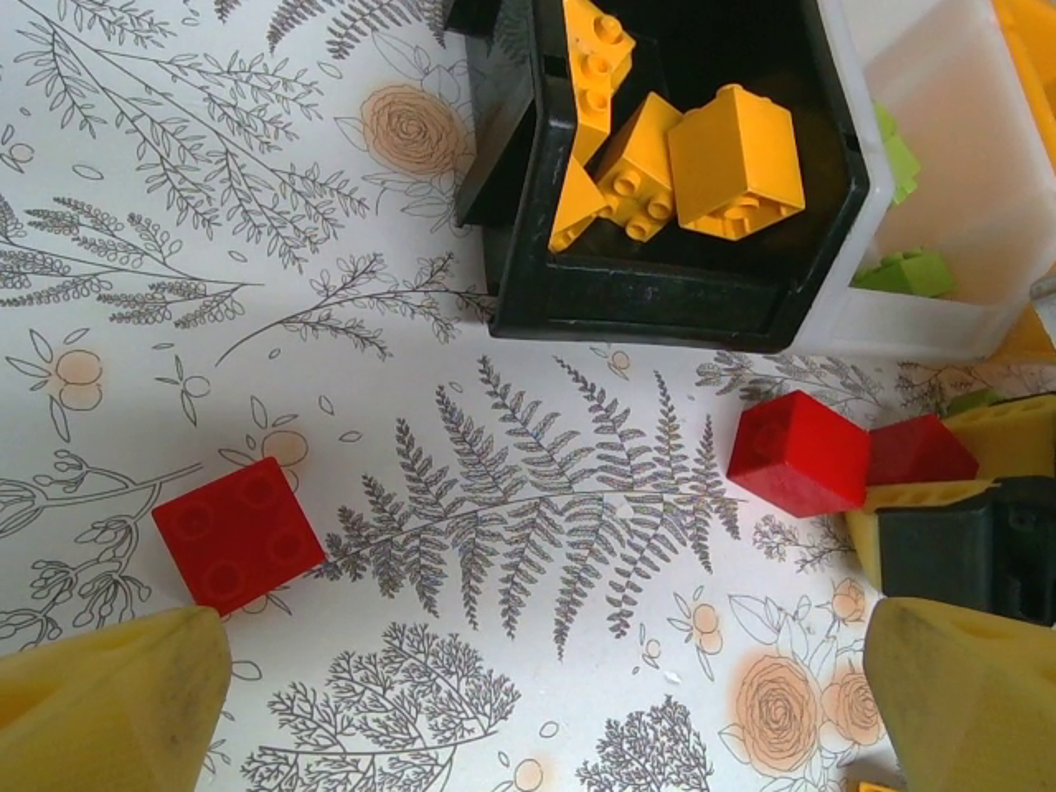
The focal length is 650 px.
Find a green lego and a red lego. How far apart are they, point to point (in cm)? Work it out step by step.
Green lego: at (918, 273), depth ≈ 28.7 cm
Red lego: at (240, 537), depth ≈ 15.8 cm
Offset in the image plane ≈ 26.2 cm
Depth offset = 28.7 − 15.8 = 12.9 cm
Straight-line distance = √(offset in the image plane² + depth offset²) = √(26.2² + 12.9²) = 29.2 cm
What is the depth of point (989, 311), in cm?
27.8
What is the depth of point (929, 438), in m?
0.241
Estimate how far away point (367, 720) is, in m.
0.178
